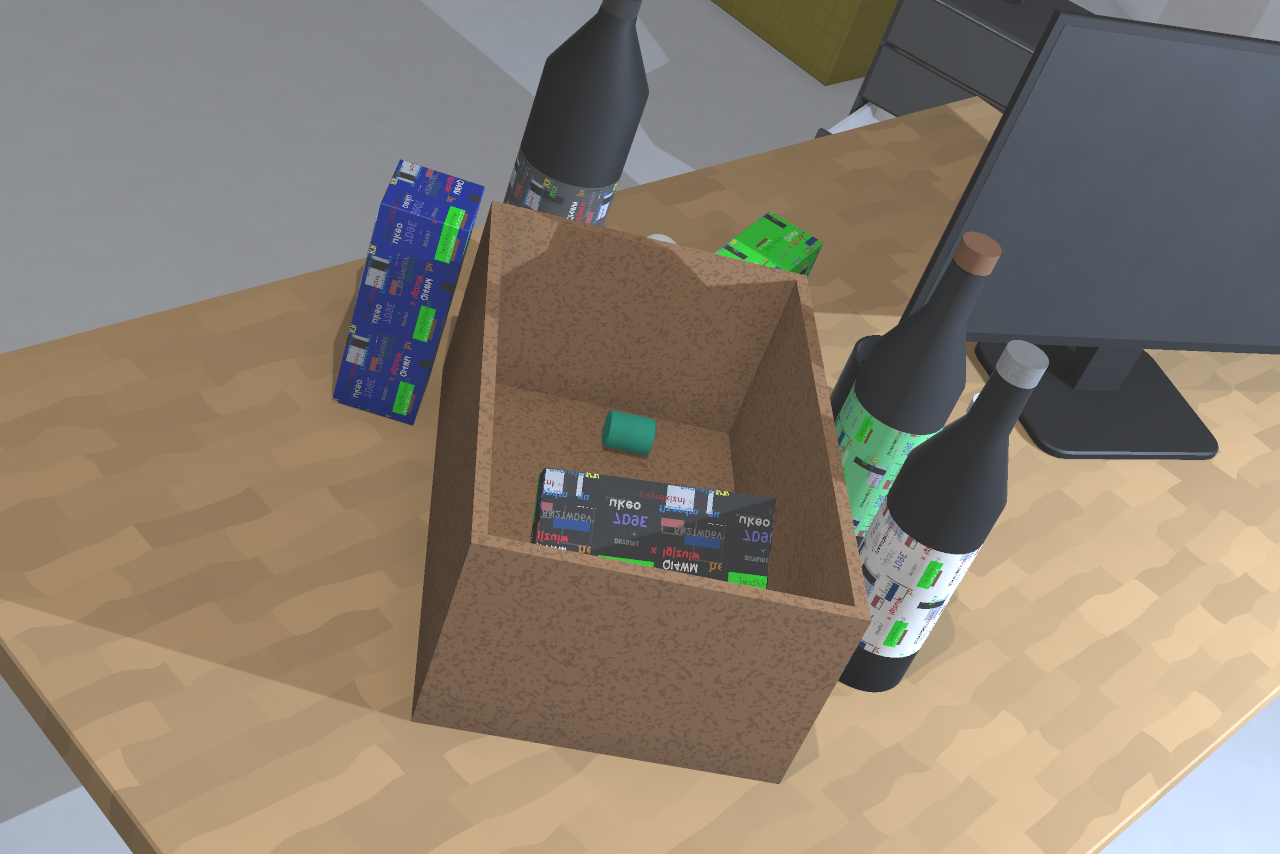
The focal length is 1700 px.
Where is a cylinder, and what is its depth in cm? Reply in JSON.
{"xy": [628, 432], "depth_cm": 137.7}
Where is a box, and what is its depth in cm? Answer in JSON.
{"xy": [406, 291], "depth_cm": 126.8}
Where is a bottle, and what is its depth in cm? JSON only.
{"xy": [910, 382], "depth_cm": 125.4}
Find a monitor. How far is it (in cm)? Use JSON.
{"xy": [1126, 227], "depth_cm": 151.3}
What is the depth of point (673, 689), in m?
1.111
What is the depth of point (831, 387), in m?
1.562
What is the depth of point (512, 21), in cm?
346.8
